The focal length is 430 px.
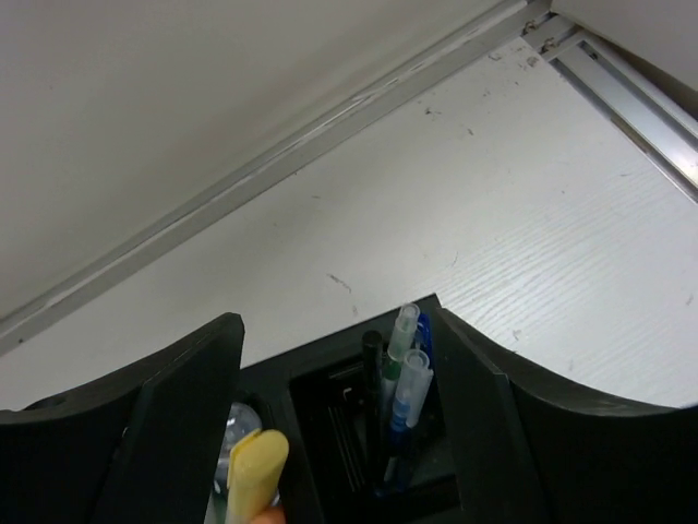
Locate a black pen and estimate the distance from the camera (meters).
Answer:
(372, 366), 0.205 meters

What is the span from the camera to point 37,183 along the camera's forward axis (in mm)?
334

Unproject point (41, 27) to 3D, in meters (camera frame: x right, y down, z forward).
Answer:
(-0.179, -0.137, 0.247)

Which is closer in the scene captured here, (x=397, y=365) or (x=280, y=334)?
(x=397, y=365)

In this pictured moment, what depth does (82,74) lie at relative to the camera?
281mm

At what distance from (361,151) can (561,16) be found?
0.762 ft

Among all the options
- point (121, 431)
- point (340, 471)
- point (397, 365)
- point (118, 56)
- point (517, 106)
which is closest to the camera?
point (121, 431)

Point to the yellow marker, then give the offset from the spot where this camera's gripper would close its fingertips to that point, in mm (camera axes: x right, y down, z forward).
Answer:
(253, 472), offset (-32, 59, 13)

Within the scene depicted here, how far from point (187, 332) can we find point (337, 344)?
22.3 cm

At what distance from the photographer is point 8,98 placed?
27.1cm

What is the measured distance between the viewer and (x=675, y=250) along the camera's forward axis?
1.003 feet

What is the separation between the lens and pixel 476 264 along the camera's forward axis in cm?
33.9

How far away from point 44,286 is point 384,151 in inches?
14.74

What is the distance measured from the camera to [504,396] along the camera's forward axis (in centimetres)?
7.9

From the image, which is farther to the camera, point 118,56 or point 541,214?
point 541,214

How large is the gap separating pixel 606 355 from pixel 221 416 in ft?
0.904

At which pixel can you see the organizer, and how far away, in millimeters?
(327, 366), 211 millimeters

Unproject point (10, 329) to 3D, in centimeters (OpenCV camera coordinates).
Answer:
(-35.6, 6.7, 44.4)

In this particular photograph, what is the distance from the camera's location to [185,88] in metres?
0.329

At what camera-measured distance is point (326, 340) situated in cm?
21.5
